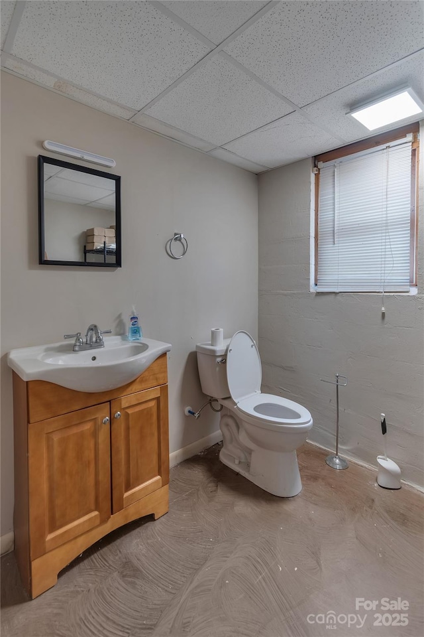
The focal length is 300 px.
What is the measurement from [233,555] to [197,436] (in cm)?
94

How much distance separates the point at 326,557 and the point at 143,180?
2.28 m

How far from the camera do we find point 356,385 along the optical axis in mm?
2168

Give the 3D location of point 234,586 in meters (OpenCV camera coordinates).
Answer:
(0.10, 1.16, 1.30)

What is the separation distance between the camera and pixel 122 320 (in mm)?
1835

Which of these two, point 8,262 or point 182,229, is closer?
point 8,262

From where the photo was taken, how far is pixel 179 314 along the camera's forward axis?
7.03 feet

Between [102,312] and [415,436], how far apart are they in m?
2.08

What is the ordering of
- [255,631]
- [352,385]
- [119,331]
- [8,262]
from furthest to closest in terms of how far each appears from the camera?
[352,385] > [119,331] > [8,262] > [255,631]

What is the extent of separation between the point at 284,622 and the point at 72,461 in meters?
1.06

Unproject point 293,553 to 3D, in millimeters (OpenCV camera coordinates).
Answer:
(396, 1134, 1454)

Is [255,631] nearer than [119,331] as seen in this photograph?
Yes

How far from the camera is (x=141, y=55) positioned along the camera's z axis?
1.27 metres

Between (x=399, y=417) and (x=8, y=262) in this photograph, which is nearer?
(x=8, y=262)

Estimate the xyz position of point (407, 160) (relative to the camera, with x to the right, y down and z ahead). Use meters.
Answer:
(1.24, -1.00, 1.91)

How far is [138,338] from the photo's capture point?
184cm

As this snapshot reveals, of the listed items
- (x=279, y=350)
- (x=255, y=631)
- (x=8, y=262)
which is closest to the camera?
(x=255, y=631)

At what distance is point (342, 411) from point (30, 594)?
2047mm

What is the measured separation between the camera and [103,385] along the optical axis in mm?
1312

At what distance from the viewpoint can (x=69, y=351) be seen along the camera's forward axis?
5.13ft

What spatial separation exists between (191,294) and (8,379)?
4.00ft

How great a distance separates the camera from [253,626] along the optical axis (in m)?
1.14

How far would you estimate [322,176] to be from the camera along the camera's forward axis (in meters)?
2.33
